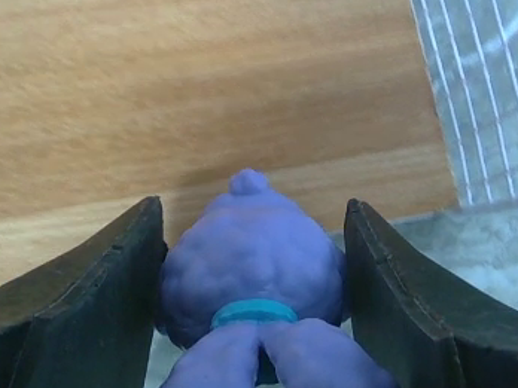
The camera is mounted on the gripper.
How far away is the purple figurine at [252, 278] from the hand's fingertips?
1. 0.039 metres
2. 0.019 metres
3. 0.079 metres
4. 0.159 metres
1
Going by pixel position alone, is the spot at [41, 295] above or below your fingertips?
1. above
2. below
2
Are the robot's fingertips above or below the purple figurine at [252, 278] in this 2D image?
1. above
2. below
1
